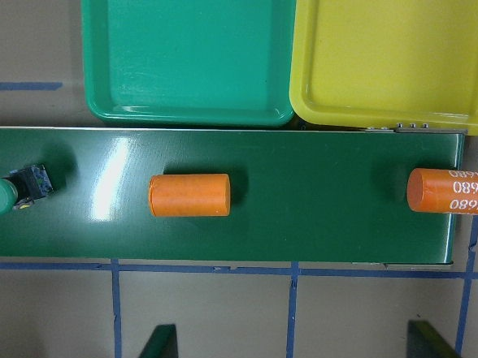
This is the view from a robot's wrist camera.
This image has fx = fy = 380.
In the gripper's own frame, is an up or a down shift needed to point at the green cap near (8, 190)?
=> You'd move up.
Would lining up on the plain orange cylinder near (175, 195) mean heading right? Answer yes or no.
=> no
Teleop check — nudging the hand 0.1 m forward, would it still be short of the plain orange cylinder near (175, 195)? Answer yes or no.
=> yes
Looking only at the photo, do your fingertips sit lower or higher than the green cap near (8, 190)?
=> In the photo, the fingertips appear lower than the green cap near (8, 190).
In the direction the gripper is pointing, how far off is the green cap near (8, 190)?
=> Roughly 22.2 cm ahead of the tips.
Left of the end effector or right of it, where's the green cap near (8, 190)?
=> Left.
